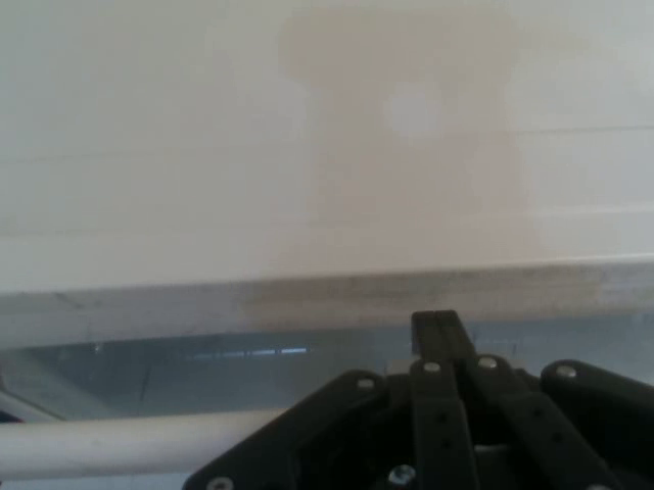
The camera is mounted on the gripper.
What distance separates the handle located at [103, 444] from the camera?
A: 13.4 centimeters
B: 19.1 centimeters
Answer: B
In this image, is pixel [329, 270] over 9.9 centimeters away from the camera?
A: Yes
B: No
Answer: A
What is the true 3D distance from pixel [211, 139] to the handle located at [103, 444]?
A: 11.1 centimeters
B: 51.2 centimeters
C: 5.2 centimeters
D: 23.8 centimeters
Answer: A
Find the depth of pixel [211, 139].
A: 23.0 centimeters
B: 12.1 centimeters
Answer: A
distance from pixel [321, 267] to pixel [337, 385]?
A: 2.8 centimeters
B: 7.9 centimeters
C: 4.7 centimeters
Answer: B
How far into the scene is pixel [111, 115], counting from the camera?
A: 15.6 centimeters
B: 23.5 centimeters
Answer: B
